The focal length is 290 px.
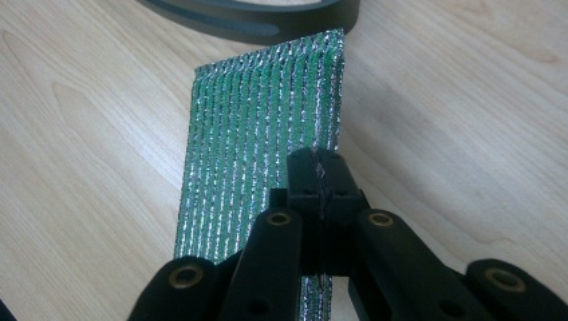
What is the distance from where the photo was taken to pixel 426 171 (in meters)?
0.172

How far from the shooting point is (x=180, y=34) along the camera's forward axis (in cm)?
19.7

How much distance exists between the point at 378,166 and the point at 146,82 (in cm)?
16.2

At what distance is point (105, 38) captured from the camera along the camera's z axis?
0.665 feet

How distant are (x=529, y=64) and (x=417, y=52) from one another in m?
0.064

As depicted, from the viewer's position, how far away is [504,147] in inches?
6.63

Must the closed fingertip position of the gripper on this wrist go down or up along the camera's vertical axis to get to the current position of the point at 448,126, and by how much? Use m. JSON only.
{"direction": "up", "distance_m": 0.027}

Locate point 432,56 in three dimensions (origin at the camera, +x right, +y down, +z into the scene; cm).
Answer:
(9.1, -6.3, 17.7)

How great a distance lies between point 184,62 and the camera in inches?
7.66

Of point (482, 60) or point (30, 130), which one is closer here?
point (482, 60)

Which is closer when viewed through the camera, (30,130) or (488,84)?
(488,84)

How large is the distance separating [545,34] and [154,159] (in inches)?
9.91

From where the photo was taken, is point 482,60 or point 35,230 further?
point 35,230

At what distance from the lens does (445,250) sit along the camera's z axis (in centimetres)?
16.8

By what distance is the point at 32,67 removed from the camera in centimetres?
20.7

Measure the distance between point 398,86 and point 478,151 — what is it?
0.198 feet

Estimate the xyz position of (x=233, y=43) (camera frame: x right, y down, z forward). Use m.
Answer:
(-0.033, -0.077, 0.192)

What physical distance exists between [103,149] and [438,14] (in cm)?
23.4

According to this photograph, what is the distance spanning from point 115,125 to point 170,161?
1.87 inches

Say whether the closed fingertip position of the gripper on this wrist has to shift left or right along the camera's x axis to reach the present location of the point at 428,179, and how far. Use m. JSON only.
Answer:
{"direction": "right", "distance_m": 0.077}

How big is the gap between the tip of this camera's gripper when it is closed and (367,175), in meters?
0.076

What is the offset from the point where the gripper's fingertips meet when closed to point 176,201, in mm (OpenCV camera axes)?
(-78, 20, 76)

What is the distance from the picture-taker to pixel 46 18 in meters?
0.209

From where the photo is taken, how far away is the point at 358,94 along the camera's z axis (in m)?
0.180

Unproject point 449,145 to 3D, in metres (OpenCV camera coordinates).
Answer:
(0.098, -0.009, 0.172)
